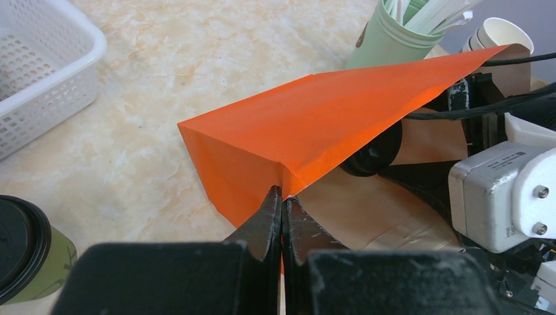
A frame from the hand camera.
Q: What's the depth to the spot at (221, 227)?
A: 367 millimetres
Q: What depth does the camera see the spot at (466, 173) at?
A: 134 millimetres
Q: Is the black lid located at (20, 249) nearer the camera than the spot at (383, 46), or is it the reverse?
A: The black lid located at (20, 249)
Q: Okay, how far behind the spot at (275, 182) does the spot at (23, 77) sit?
A: 246 millimetres
Q: What depth would a depth sensor at the camera report for the spot at (202, 64)?
A: 485 millimetres
Q: Say whether the spot at (170, 172) is located less than 200 millimetres from the camera that shot this. Return a boolean.
A: False
Q: How far off is the spot at (202, 64) from the black lid located at (20, 249)?
A: 361 millimetres
